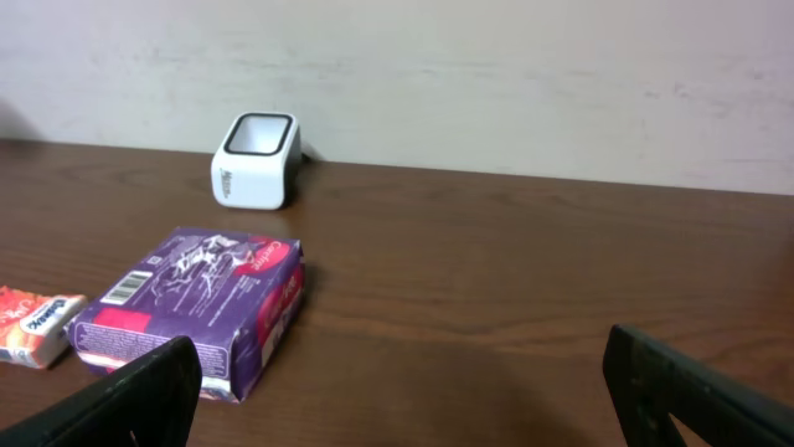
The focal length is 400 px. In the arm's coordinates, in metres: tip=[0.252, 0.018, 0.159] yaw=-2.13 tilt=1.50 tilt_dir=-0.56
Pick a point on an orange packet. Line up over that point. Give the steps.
Orange packet: pixel (34, 314)
Going straight down, the gripper lands: below the image
Gap right in the image ≈ -0.253 m
Gap up in the image ≈ 0.148 m
Image right, in the arm's axes = (cos(yaw), sin(yaw)) = (cos(-2.13), sin(-2.13)) = (-0.531, -0.848)
Image up, in the arm's axes = (-sin(yaw), cos(yaw)) = (0.848, -0.531)
Move = gap right * image right + gap up * image up = -0.253 * (-0.531, -0.848) + 0.148 * (0.848, -0.531) = (0.260, 0.136) m
Target = tip + move = (0.252, 0.018) + (0.260, 0.136) = (0.512, 0.154) m
Length of the move = sqrt(0.260^2 + 0.136^2) = 0.293 m
Lined up before moving (within 0.02 m)? 0.293 >= 0.02, so no
